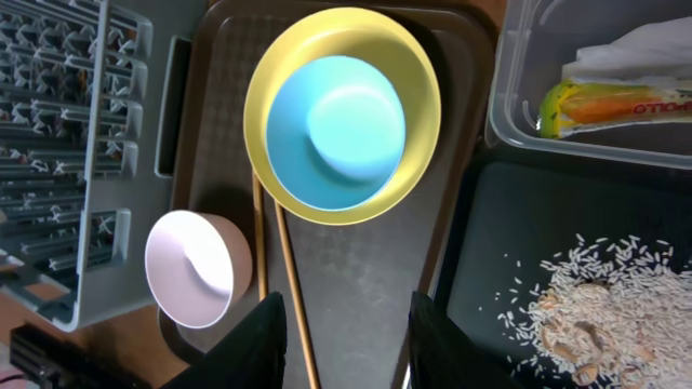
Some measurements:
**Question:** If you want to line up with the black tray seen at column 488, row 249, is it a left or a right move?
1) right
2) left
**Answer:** 1)

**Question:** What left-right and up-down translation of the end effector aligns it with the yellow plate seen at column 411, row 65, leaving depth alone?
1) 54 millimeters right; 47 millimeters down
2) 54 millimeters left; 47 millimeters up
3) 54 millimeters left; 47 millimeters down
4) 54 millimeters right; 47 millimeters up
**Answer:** 4)

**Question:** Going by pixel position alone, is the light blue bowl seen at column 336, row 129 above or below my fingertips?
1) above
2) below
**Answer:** 1)

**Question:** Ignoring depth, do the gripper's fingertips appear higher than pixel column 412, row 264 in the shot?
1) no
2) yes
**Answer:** 1)

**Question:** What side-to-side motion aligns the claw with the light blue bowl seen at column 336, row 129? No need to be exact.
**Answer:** 7 millimeters left

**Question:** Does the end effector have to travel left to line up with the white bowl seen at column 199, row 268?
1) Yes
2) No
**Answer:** 1)

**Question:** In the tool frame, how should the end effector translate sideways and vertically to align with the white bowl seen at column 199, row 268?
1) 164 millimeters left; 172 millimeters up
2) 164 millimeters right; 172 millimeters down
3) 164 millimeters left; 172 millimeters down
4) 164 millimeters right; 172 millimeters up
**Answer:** 3)

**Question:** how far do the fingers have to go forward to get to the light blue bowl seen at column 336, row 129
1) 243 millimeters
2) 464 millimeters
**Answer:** 1)

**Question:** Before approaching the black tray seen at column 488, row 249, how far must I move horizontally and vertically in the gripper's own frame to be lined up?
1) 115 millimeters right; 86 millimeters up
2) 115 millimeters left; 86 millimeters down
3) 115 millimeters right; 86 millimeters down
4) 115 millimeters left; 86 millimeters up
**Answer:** 3)

